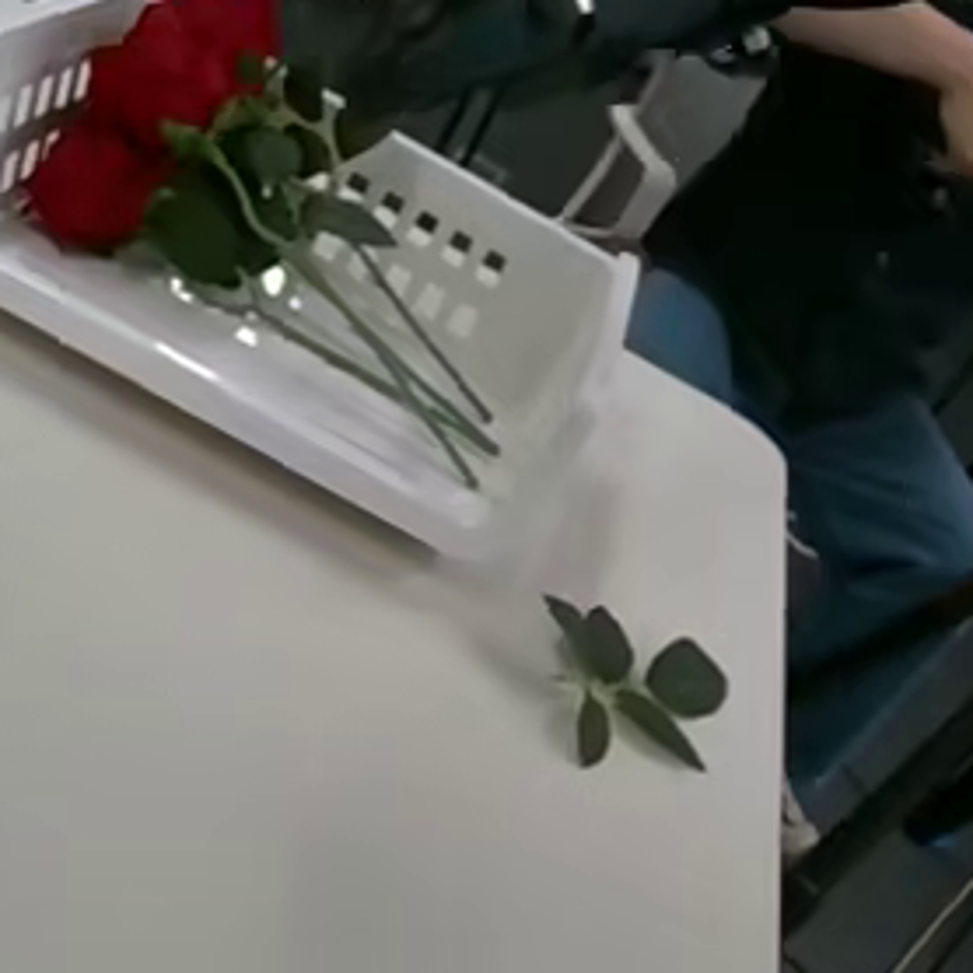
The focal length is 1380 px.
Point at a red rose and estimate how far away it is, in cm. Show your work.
Location: (85, 183)
Endpoints: (42, 159), (143, 223)
Size in pixels = sqrt((143 - 42)**2 + (223 - 159)**2) = 120 px
Physical size ~ 6.1 cm
Depth = focal length * physical size / size in pixels = 1380 * 6.1 / 120 = 70.2 cm
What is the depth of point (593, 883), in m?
0.599
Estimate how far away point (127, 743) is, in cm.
53.4
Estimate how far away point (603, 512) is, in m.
0.861
